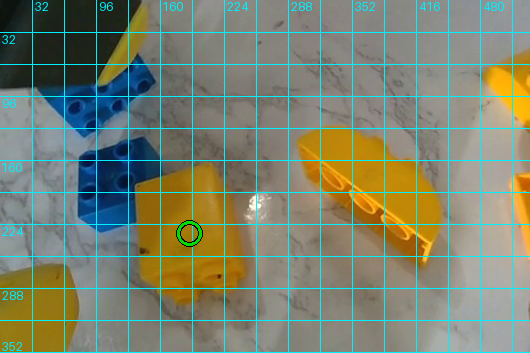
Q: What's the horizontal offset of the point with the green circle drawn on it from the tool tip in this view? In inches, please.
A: Taken left-right from the claw, the point with the green circle drawn on it is located 1.6 inches left.
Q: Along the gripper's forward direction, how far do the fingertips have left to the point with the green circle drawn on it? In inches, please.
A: The approach depth from the fingertips to the point with the green circle drawn on it is about 2.5 inches.
